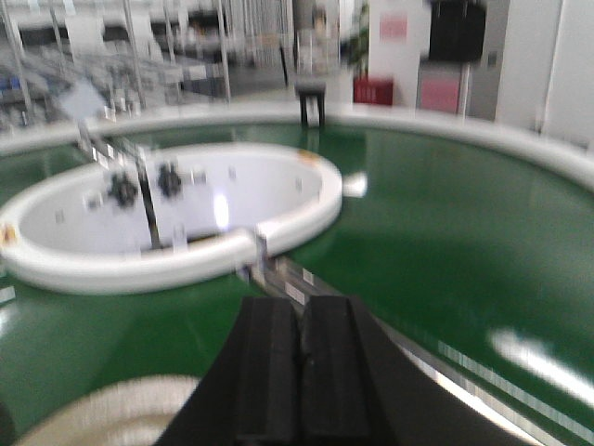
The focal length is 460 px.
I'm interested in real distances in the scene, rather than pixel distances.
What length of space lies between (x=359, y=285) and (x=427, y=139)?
62.2 centimetres

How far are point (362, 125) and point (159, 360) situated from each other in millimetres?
914

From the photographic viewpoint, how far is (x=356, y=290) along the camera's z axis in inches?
23.60

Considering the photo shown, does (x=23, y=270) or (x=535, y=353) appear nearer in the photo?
(x=535, y=353)

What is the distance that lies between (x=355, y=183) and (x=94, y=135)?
0.787 m

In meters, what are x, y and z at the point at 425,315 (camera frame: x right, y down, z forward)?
(0.153, 0.127, 0.547)

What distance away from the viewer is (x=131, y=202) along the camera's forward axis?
116.0 cm

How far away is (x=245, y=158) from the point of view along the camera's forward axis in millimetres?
1121

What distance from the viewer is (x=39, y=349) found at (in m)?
0.506

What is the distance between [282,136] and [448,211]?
53.7 cm

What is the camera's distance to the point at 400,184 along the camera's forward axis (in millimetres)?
903

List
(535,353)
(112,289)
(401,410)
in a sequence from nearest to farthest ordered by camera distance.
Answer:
(401,410) → (535,353) → (112,289)

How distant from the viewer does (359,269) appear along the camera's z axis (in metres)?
0.639

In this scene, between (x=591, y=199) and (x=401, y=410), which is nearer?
(x=401, y=410)

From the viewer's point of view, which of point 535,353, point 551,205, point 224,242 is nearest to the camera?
point 535,353

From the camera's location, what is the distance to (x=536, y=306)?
55.3cm

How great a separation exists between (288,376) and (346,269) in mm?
560

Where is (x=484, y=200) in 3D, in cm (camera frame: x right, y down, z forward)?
(33.5, -1.5, 82.6)

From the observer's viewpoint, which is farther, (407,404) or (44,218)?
(44,218)

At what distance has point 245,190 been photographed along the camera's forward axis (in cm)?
114.1

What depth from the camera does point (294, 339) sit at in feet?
0.325

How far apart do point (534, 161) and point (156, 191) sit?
882 millimetres

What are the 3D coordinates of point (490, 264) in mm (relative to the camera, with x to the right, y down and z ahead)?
(267, 77, 637)
